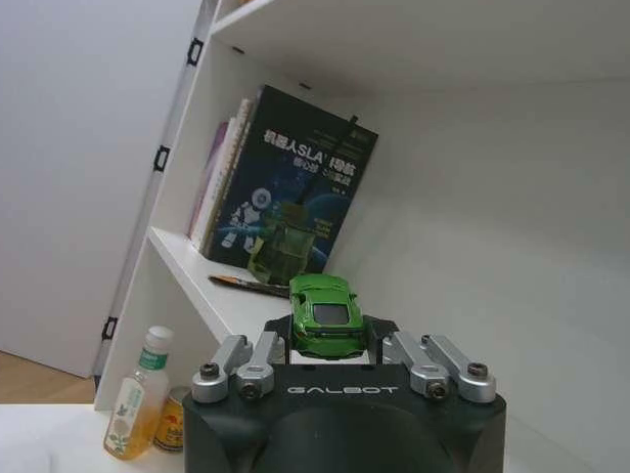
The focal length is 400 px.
(1) Can you tell if the green diffuser at pixel (284, 250) is more than 0.22 meters away from the camera? Answer yes or no.
Solution: yes
(2) Ranking the point at (73, 270) and the point at (591, 286) by distance from the camera, which comes out farther?
Solution: the point at (73, 270)
(3) I want to know how far the point at (558, 102) is from the camera. Report lengths in m. A rough figure will do.
Solution: around 0.40 meters
(4) What is the depth value of the point at (69, 68) in m? A rough figure will do.
Solution: around 1.77 meters
(5) I wonder if the point at (416, 73) is further away from the camera than the point at (162, 105). Answer yes or no.
Solution: no
(6) What's the depth of the point at (411, 73) in this frame in m? A rough figure will do.
Solution: around 0.51 meters
